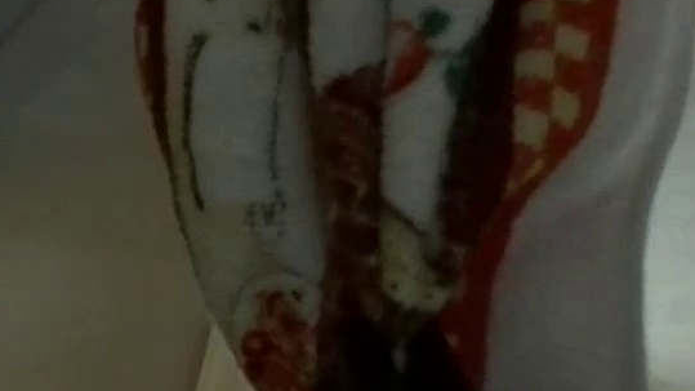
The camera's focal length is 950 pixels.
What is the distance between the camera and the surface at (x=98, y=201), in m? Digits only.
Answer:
1.946
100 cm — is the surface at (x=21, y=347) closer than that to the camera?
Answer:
No
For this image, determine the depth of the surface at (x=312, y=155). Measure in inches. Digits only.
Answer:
6.3
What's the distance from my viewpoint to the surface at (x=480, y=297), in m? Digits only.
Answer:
0.160
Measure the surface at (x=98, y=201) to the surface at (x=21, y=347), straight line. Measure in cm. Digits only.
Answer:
34.4
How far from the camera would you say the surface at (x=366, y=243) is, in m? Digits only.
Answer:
0.157
